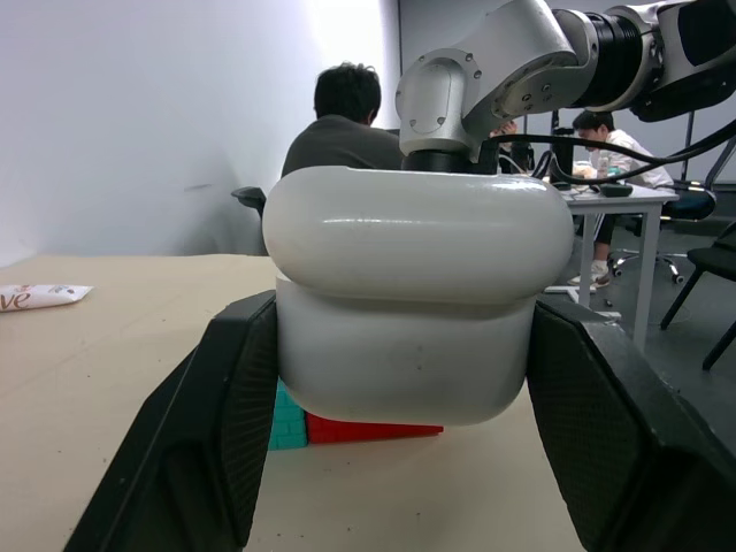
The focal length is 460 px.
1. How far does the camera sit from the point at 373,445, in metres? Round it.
0.25 metres.
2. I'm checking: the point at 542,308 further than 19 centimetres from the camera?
No.
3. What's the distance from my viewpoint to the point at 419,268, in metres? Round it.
0.08 metres.
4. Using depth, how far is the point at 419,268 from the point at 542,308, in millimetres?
29 millimetres.
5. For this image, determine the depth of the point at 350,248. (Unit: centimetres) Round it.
8 centimetres.
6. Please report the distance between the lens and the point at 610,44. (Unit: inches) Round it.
11 inches.
